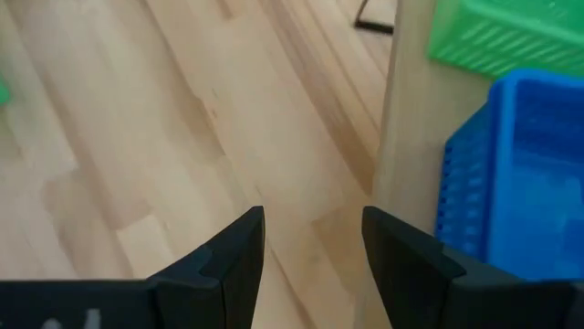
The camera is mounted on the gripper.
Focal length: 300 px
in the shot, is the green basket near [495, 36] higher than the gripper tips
yes
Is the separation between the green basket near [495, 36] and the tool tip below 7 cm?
no
